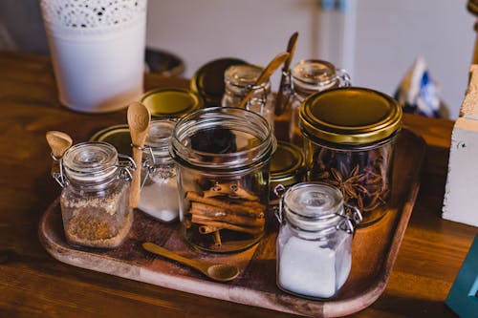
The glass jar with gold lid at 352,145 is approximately 74 mm in width.
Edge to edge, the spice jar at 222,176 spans 68 mm.
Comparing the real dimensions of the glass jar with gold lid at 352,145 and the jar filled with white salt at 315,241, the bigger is the glass jar with gold lid.
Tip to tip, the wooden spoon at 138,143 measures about 81 mm.
